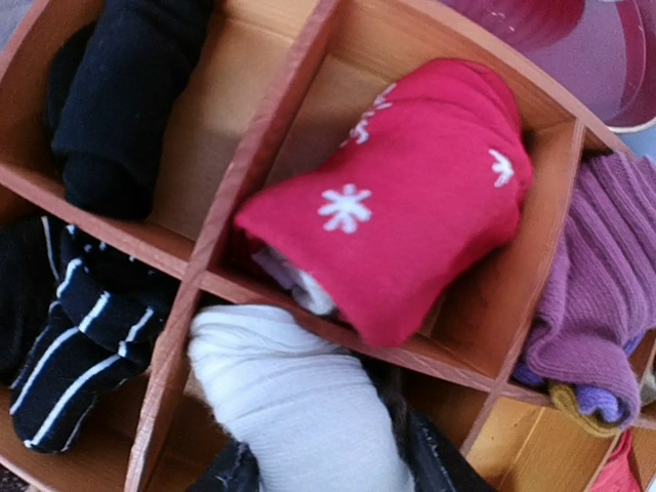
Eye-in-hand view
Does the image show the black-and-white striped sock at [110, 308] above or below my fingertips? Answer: The black-and-white striped sock at [110, 308] appears above the fingertips in the image.
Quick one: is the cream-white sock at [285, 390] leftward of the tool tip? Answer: yep
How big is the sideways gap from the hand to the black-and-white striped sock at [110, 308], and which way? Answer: Estimate: 5.1cm left.
